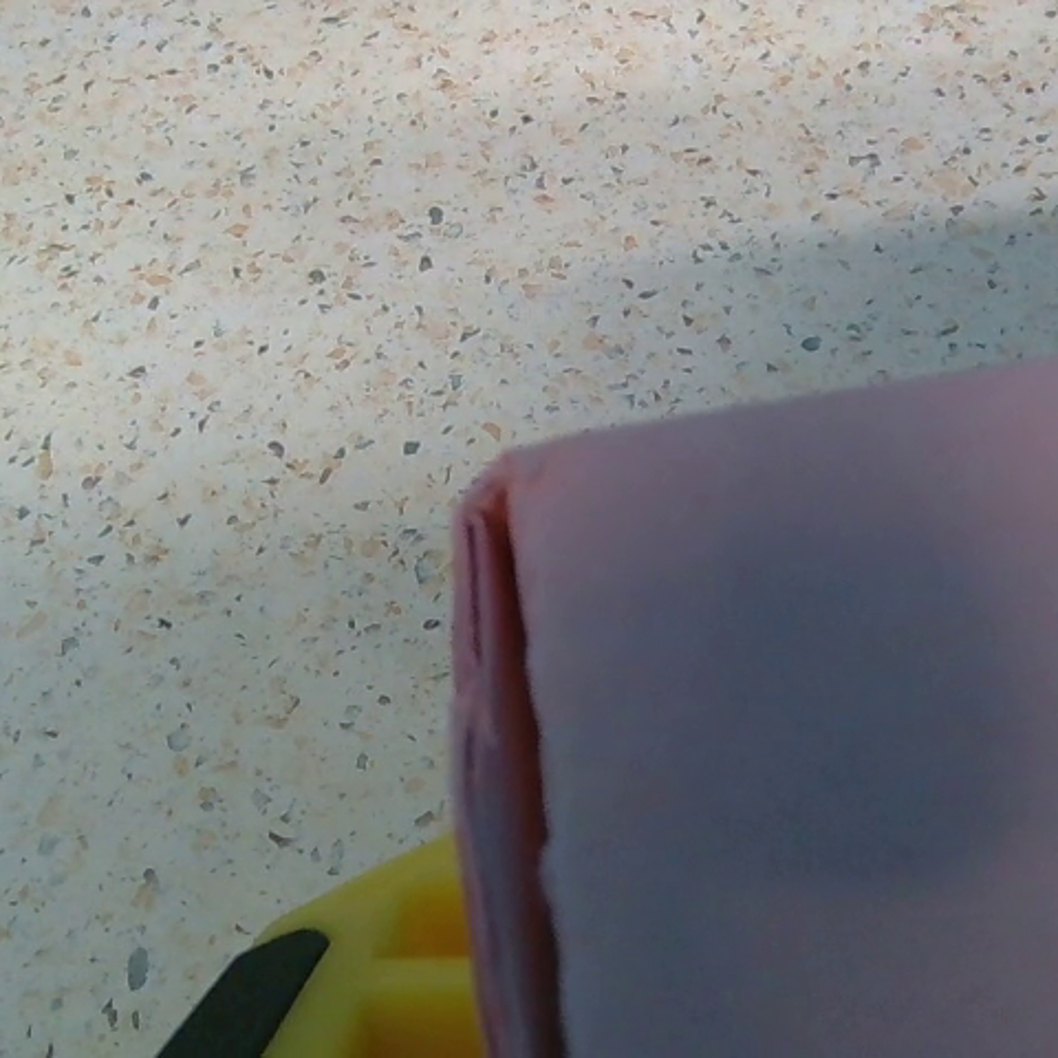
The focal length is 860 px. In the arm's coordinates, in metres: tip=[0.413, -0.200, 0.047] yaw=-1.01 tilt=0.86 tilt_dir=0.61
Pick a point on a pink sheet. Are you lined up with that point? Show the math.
Pink sheet: pixel (1032, 743)
Spot straight below the gripper: (639, 852)
Offset right in the picture ≈ 0.021 m
Offset up in the picture ≈ 0.002 m
Picture right, in the arm's axes = (cos(yaw), sin(yaw)) = (cos(-1.01), sin(-1.01)) = (0.532, -0.847)
Picture up, in the arm's axes = (-sin(yaw), cos(yaw)) = (0.847, 0.532)
Move = offset right × picture right + offset up × picture up = 0.021 × (0.532, -0.847) + 0.002 × (0.847, 0.532) = (0.013, -0.017) m
New position = tip + move = (0.413, -0.200) + (0.013, -0.017) = (0.426, -0.217) m
Length of the move = √(0.013² + (-0.017)²) = 0.021 m
Lined up (within 0.02 m)? 0.021 ≥ 0.02, so no
